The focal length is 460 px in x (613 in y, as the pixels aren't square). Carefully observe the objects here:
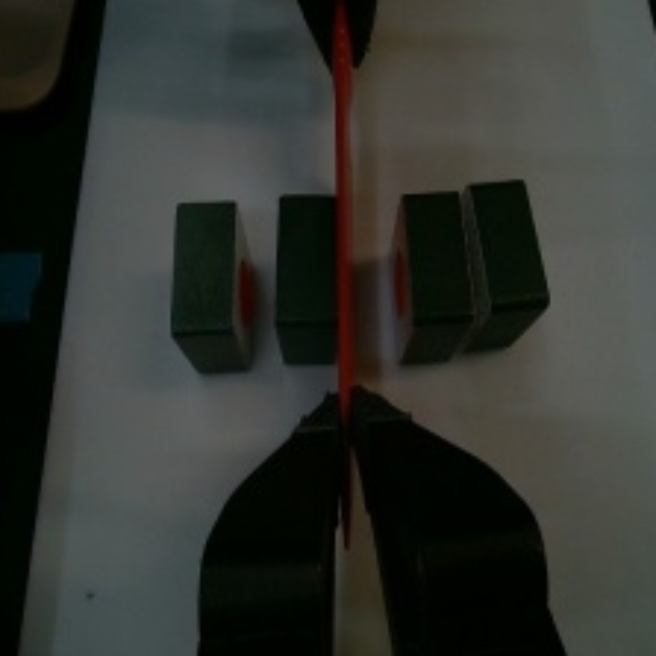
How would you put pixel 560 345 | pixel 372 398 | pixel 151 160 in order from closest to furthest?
1. pixel 372 398
2. pixel 560 345
3. pixel 151 160

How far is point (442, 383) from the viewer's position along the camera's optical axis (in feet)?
0.553

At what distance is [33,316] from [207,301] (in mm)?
90

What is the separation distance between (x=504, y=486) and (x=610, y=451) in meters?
0.106

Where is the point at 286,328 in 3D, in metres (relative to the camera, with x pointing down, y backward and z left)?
(0.000, -0.142, 0.013)

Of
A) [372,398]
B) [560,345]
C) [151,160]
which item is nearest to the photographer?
[372,398]

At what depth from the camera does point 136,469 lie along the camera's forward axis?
0.165m

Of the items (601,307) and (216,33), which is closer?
(601,307)

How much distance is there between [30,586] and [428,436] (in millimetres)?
143

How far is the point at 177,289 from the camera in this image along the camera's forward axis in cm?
14.3

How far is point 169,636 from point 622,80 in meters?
0.255

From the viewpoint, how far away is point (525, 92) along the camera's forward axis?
0.675 feet

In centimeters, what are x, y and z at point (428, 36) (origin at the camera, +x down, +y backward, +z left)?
(-10.5, -21.7, -4.8)

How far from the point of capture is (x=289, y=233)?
0.489 ft

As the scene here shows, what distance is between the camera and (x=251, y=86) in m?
0.211

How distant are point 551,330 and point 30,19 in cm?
25.7

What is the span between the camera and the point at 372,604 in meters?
0.149

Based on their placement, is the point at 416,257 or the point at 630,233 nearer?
the point at 416,257

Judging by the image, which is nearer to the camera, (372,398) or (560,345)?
(372,398)

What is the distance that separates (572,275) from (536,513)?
0.073 m

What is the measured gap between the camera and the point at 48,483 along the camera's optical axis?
16.4 centimetres

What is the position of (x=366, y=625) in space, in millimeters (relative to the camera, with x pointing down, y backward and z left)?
(73, -147, -13)

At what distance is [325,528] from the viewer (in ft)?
0.253
